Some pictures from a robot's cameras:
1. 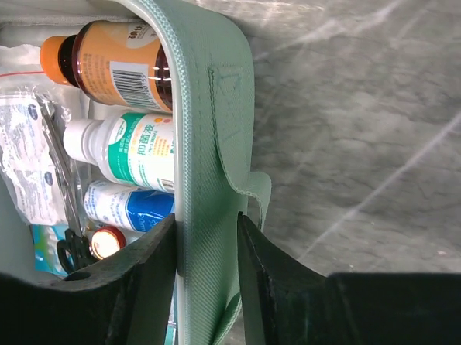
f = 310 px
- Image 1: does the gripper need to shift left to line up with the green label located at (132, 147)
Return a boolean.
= True
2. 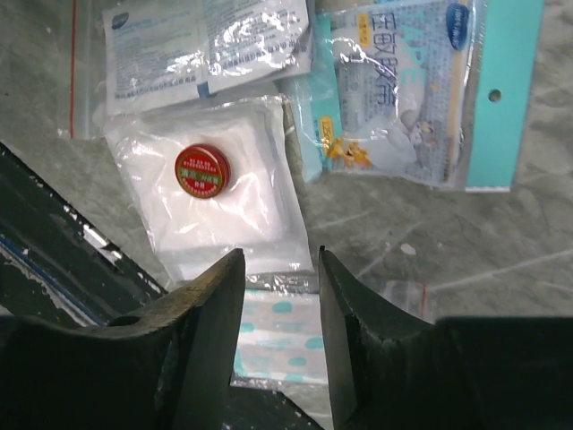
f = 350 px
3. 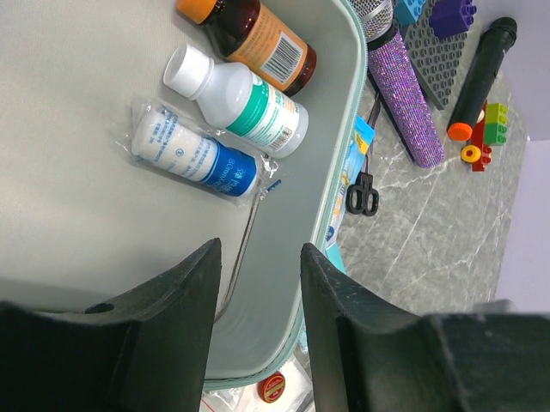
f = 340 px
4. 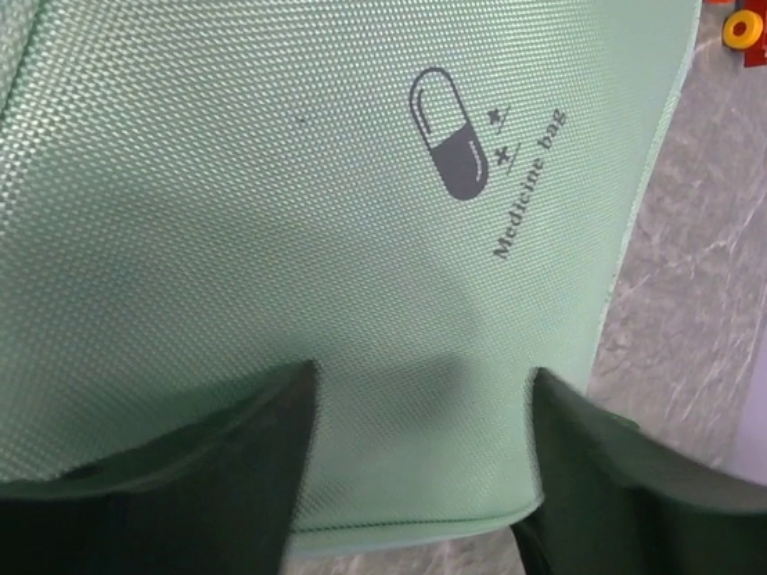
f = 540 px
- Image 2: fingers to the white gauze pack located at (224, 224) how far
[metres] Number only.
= 0.04
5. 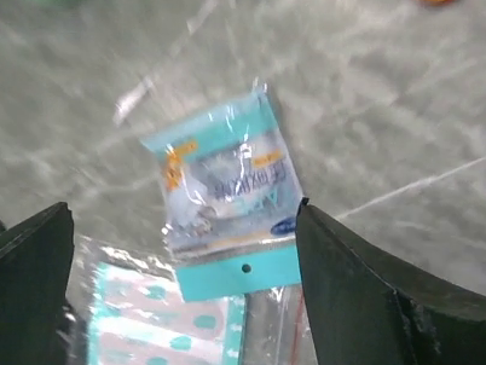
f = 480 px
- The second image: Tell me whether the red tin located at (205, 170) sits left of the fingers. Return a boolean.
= True
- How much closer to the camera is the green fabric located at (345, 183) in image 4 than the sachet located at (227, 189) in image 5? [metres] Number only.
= 0.09
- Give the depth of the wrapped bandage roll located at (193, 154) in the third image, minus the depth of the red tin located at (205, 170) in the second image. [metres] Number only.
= 0.05
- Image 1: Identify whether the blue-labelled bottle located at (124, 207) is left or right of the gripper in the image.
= left
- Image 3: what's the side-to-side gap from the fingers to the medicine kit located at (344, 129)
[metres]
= 0.05 to the right
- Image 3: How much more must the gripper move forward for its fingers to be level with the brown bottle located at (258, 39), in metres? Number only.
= 0.14
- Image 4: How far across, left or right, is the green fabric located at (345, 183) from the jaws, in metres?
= 0.02 to the left
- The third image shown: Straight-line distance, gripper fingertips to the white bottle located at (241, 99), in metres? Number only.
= 0.11
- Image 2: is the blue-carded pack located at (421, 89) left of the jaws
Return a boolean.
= False
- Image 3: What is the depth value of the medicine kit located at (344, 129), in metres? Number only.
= 0.23
